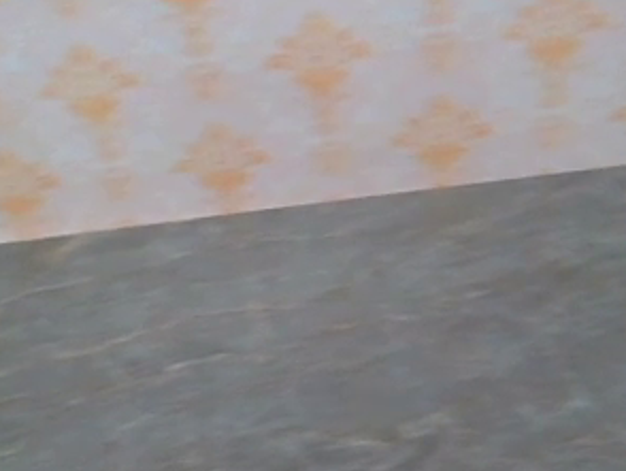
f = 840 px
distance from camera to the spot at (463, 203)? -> roughly 54.1 centimetres
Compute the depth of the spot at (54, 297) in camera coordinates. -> roughly 50.3 centimetres
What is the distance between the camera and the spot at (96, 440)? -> roughly 39.7 centimetres
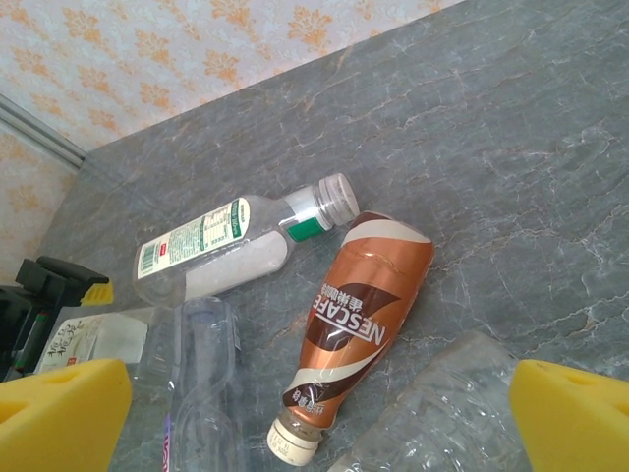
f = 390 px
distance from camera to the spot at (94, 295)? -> roughly 32.1 centimetres
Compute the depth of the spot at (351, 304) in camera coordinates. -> roughly 22.9 centimetres
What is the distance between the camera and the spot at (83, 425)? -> roughly 7.7 centimetres
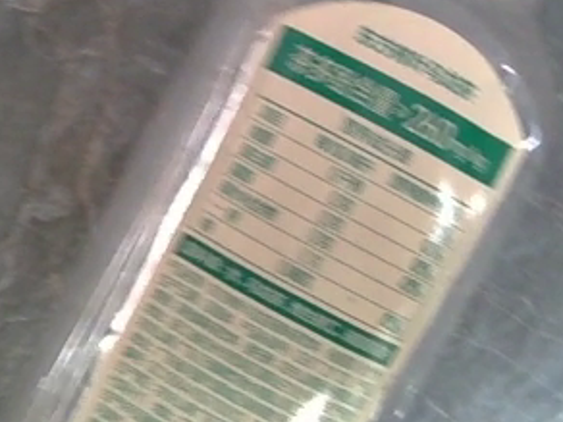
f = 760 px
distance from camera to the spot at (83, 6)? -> roughly 16.6 centimetres
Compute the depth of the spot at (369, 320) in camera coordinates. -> roughly 11.8 centimetres
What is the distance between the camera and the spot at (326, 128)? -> roughly 11.2 centimetres
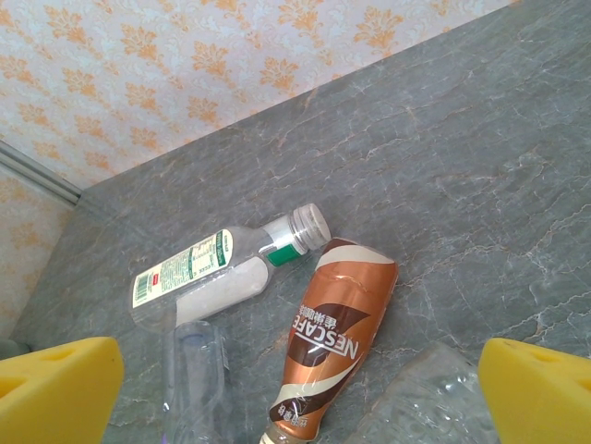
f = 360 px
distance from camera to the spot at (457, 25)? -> roughly 41.2 centimetres
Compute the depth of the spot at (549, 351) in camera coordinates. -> roughly 8.2 centimetres
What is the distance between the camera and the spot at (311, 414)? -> roughly 24.1 centimetres
